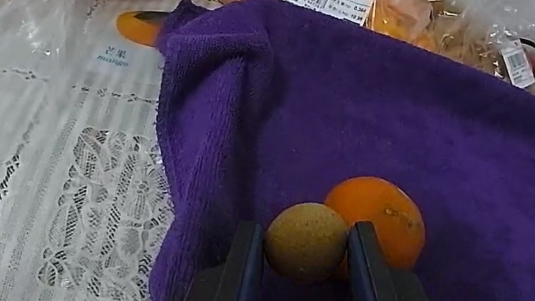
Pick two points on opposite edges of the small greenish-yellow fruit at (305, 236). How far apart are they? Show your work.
Actual size ≈ 2.2 cm
Edges: (305, 203), (305, 280)
Apparent size = 280 - 203 = 77 px
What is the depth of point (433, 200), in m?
0.208
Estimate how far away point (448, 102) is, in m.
0.259
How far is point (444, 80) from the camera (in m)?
0.254
